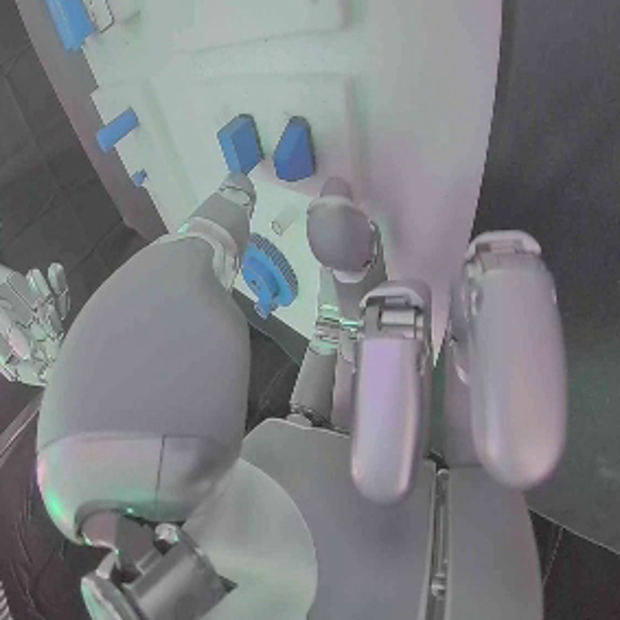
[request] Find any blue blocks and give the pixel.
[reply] [237, 143]
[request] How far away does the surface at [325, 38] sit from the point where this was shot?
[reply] Approximately 95 millimetres
